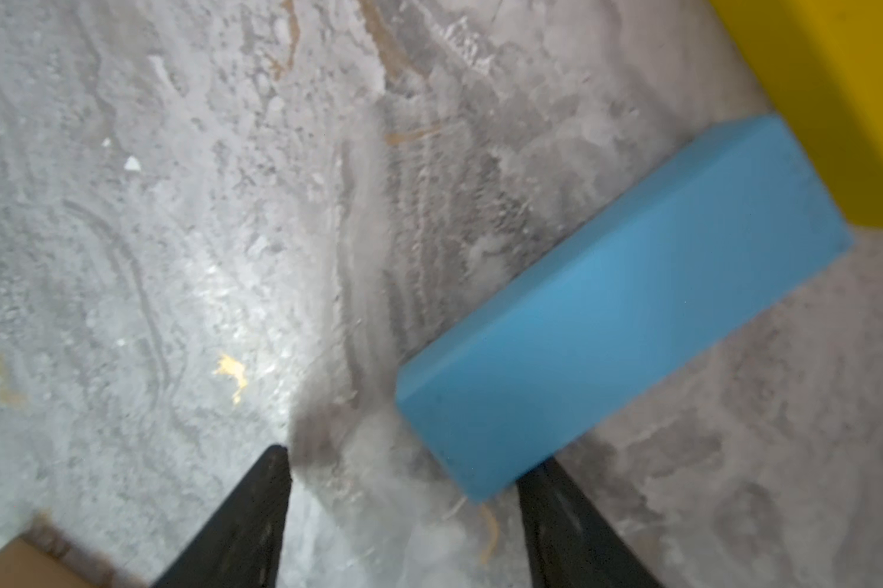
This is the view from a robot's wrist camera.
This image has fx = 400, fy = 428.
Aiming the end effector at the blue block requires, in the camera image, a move up.
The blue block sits 7.1 centimetres from the camera.
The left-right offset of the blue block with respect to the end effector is 5.7 centimetres to the right.
